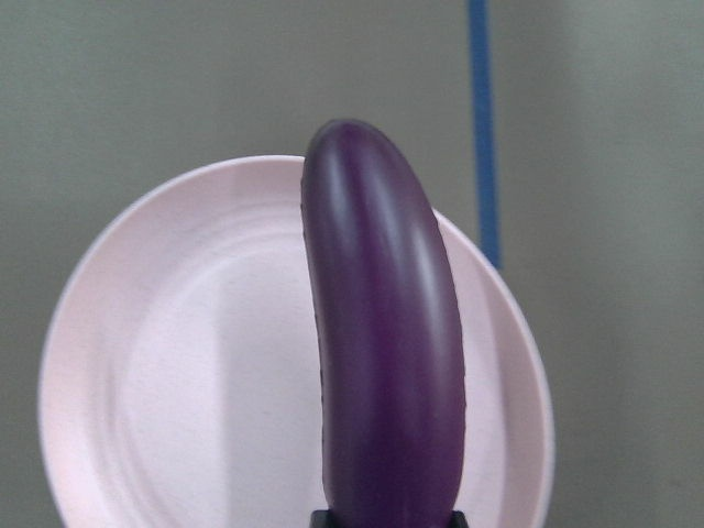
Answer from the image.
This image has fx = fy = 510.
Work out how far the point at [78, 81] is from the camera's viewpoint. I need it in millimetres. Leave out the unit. 280
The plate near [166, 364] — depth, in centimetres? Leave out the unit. 25.4
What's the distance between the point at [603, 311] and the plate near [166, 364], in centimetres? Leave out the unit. 21.1
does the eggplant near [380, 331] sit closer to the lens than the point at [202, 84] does yes
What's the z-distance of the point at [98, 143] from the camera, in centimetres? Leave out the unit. 27.5
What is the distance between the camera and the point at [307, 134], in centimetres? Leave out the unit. 26.1
